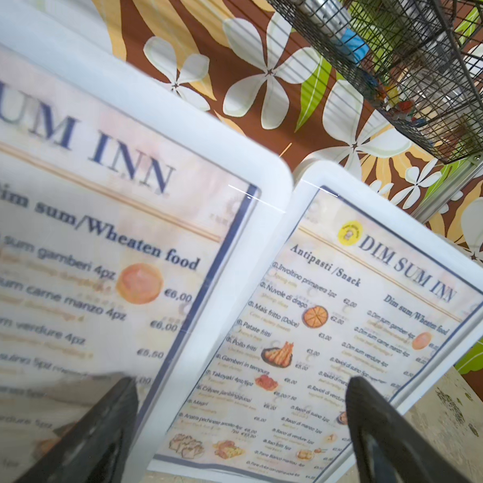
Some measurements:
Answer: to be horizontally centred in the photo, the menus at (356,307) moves left.
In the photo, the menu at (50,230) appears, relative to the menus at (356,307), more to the left.
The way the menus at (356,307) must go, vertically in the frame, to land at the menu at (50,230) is up.
